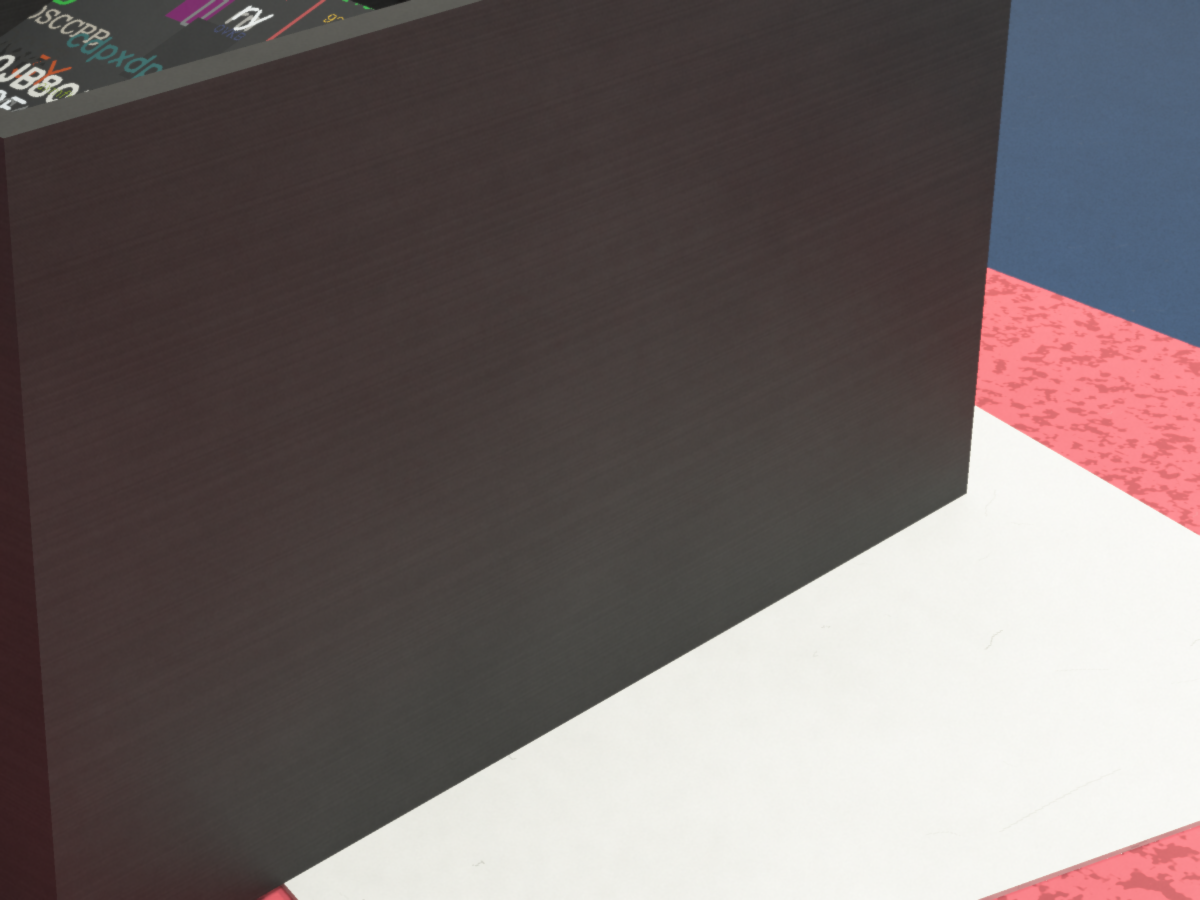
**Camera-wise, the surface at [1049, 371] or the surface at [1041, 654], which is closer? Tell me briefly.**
the surface at [1041, 654]

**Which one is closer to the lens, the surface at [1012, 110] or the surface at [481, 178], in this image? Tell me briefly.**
That would be the surface at [481, 178].

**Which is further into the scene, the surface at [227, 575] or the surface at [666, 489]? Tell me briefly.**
The surface at [666, 489] is further.

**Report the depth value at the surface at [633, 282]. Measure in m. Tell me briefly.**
I'd estimate 0.59 metres.

